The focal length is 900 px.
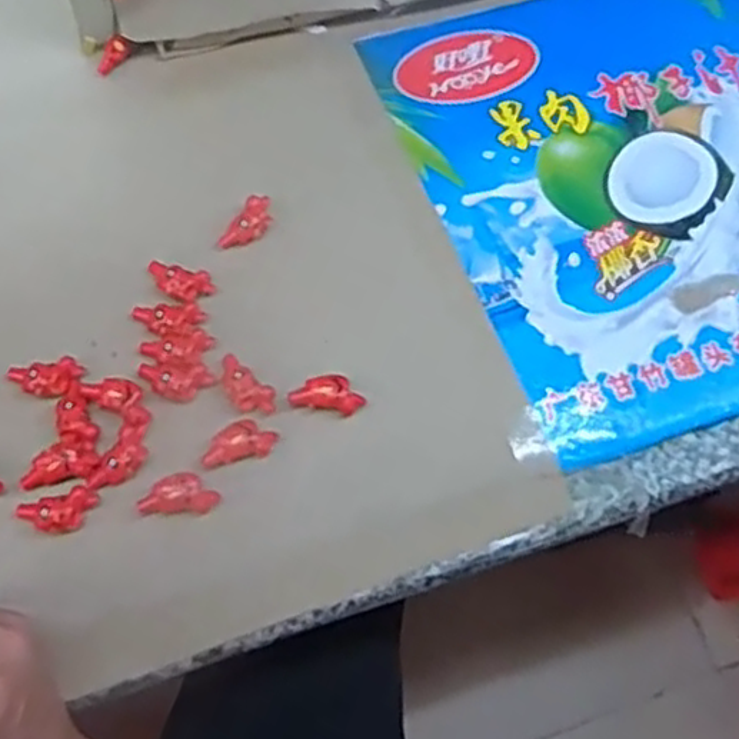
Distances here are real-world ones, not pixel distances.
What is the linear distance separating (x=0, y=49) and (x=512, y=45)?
33.1 cm

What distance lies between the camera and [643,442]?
0.497 metres

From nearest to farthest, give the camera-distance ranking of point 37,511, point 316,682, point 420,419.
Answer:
point 37,511, point 420,419, point 316,682

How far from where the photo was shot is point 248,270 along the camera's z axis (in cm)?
49.8

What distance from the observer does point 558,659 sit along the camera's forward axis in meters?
1.178

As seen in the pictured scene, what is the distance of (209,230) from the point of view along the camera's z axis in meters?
0.502

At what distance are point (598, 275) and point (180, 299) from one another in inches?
9.27

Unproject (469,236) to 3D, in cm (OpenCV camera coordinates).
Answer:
(5.7, -7.8, 52.2)

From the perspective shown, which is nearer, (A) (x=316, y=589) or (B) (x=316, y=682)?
(A) (x=316, y=589)

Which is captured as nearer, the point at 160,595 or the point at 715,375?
the point at 160,595

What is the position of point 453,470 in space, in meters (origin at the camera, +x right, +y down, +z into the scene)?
(0.043, 0.051, 0.483)

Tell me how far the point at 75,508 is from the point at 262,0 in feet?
1.102

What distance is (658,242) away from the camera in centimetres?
53.3

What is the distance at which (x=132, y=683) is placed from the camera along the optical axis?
43.3cm

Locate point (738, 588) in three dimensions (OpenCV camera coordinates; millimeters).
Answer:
(441, 257, 1166)

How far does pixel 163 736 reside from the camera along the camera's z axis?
0.577 metres

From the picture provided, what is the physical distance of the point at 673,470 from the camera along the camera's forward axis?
0.494m

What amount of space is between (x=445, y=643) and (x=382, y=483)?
0.690m

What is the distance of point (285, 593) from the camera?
451 mm

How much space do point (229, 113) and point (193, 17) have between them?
0.074 meters

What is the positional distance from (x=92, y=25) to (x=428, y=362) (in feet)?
0.961

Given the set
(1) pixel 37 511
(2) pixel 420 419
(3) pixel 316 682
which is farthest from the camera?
(3) pixel 316 682

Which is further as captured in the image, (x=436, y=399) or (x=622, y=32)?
(x=622, y=32)
